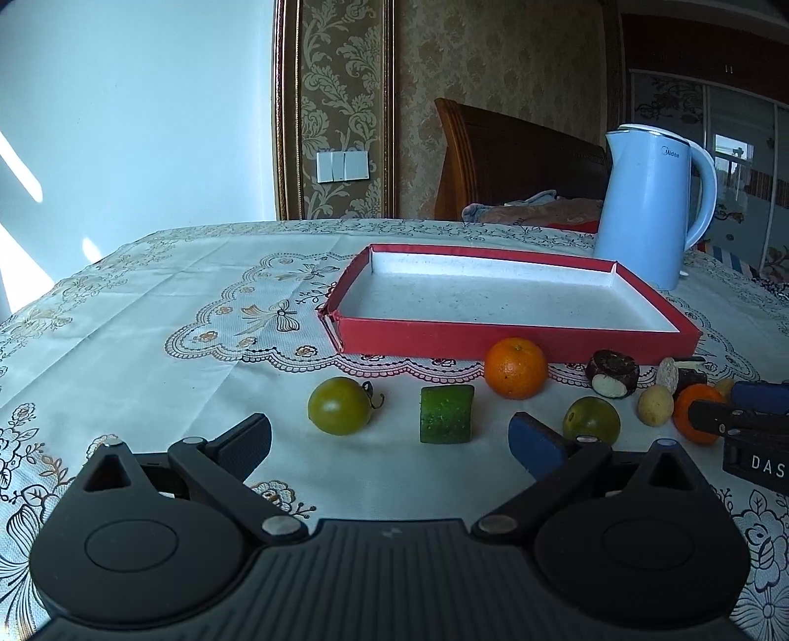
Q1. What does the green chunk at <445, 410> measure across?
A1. 2.6 cm

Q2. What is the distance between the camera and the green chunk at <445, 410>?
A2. 18.5 cm

